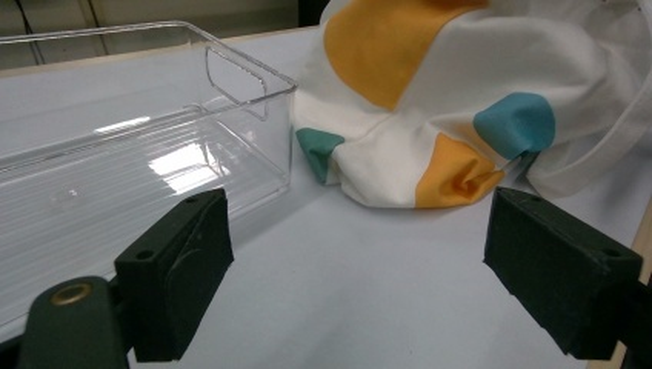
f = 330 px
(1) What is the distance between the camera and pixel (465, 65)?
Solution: The camera is 0.250 m from pixel (465, 65).
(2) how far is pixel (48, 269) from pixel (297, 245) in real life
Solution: I get 0.134 m.
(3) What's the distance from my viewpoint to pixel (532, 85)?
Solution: Somewhere near 0.232 m.
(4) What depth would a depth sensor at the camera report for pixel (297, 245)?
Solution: The depth is 0.206 m.
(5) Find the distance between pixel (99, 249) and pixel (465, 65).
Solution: Roughly 0.273 m.
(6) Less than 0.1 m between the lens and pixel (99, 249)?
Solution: no
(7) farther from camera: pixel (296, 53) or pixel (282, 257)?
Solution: Pixel (296, 53) is further.
